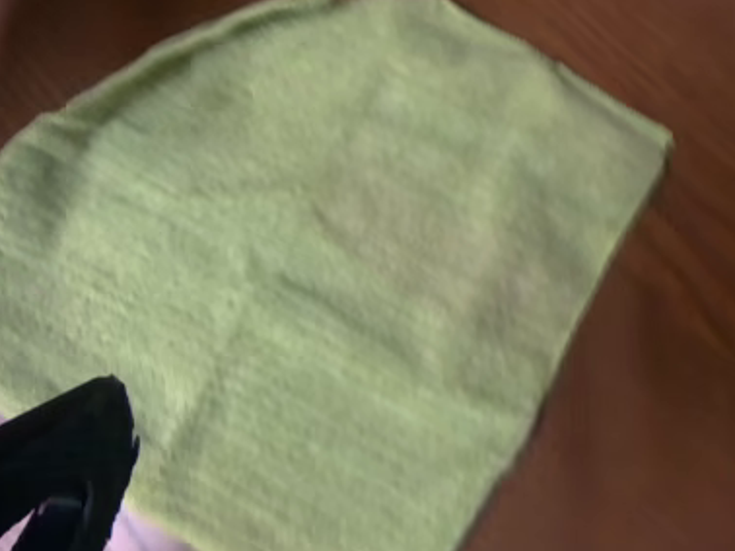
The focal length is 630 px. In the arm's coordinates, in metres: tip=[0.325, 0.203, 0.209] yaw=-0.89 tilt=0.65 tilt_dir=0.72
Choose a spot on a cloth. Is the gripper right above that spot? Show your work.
Cloth: at (294, 234)
Going straight down, the gripper lands at: (448, 375)
Offset right in the image ~ -0.079 m
Offset up in the image ~ 0.069 m
Image right, in the arm's axes = (cos(yaw), sin(yaw)) = (cos(-0.89), sin(-0.89)) = (0.629, -0.777)
Image up, in the arm's axes = (-sin(yaw), cos(yaw)) = (0.777, 0.629)
Move = offset right * image right + offset up * image up = -0.079 * (0.629, -0.777) + 0.069 * (0.777, 0.629) = (0.004, 0.105) m
Target = tip + move = (0.325, 0.203) + (0.004, 0.105) = (0.329, 0.308) m
Distance to move = sqrt(0.004**2 + 0.105**2) = 0.105 m
Lined up (within 0.02 m)? 0.105 >= 0.02, so no
